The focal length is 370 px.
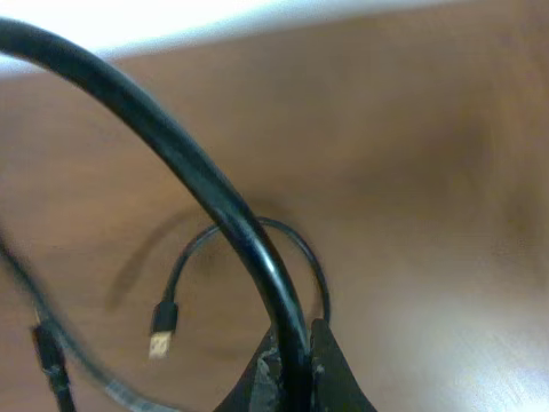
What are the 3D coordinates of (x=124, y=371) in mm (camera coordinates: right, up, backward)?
(-104, -115, -267)

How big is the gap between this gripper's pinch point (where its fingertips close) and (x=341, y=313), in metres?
0.204

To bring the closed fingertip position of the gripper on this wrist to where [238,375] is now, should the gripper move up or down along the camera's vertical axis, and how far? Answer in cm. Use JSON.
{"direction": "down", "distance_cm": 9.0}

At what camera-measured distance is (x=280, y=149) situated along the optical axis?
0.307 meters

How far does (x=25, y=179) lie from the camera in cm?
28.4

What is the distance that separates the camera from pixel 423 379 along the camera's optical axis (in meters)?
0.283

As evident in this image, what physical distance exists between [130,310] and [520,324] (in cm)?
31.6

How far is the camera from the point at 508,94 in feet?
1.113

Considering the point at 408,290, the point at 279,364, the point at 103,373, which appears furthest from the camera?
the point at 408,290

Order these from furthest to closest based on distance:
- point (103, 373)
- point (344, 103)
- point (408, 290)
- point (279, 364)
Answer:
1. point (344, 103)
2. point (408, 290)
3. point (103, 373)
4. point (279, 364)

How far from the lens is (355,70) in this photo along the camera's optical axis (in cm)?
32.6

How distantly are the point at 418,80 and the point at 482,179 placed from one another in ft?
0.352

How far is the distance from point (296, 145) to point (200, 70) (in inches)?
3.95

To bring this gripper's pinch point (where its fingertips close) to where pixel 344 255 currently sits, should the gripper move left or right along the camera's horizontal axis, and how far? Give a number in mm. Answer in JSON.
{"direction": "right", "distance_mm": 49}

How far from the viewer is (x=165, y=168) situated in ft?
0.979

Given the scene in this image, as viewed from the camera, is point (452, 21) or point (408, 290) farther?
point (452, 21)

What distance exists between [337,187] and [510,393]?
22.2 centimetres

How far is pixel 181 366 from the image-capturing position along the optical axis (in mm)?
270

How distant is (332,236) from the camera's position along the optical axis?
298 millimetres

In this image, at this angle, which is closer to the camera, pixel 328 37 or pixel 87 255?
pixel 87 255

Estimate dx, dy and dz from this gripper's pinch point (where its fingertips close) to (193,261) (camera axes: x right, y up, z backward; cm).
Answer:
(-6.7, -0.8, -18.9)

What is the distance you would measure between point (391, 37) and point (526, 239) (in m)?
0.223

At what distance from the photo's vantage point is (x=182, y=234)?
287mm

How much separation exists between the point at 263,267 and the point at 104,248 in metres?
0.244

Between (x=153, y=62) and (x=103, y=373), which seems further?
(x=153, y=62)

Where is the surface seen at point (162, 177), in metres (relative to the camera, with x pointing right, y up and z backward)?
(-0.085, 0.022, -0.293)

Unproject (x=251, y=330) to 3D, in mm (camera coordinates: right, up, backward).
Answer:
(-17, -92, -279)
